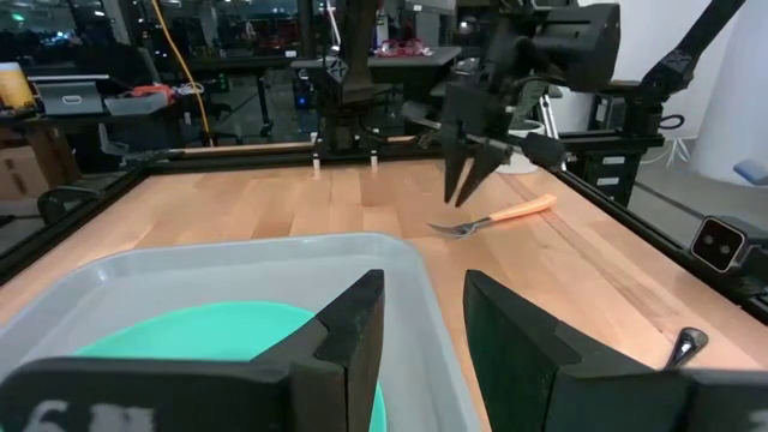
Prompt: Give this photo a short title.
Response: Robot Grippers Over a Wooden Table

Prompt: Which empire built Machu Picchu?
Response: The Inca Empire

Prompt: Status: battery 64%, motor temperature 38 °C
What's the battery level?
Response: 64%

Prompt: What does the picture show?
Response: A gripper is held over a wooden tabletop with a grey tray and some cutlery, while another robot arm reaches in from the far side.

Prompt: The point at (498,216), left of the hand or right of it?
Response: Right

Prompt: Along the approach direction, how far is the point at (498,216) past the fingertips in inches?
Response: 15.4 inches

